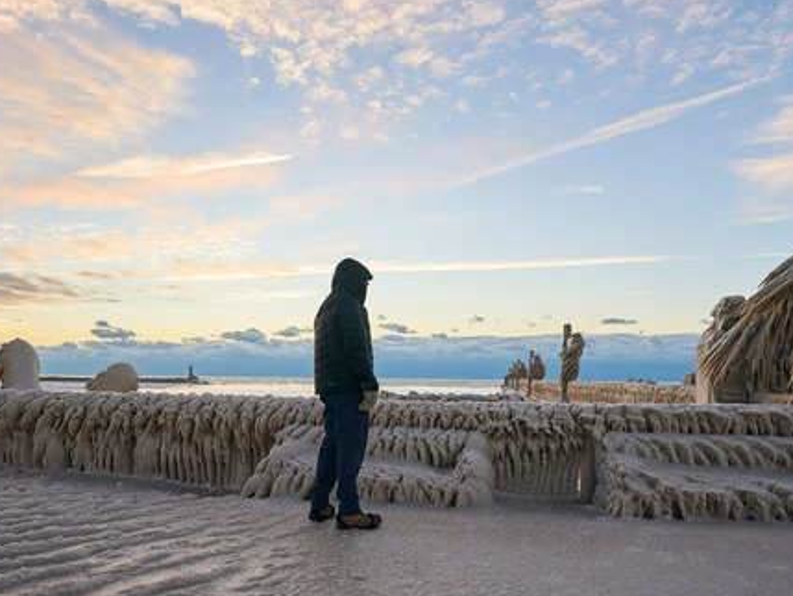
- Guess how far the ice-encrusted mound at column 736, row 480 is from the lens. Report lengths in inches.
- roughly 158.9 inches
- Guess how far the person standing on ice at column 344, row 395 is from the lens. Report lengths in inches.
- roughly 166.4 inches
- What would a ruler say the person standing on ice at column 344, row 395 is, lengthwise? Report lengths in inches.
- roughly 63.3 inches
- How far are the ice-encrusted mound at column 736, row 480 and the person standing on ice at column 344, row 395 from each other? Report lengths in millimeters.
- roughly 2318 millimeters
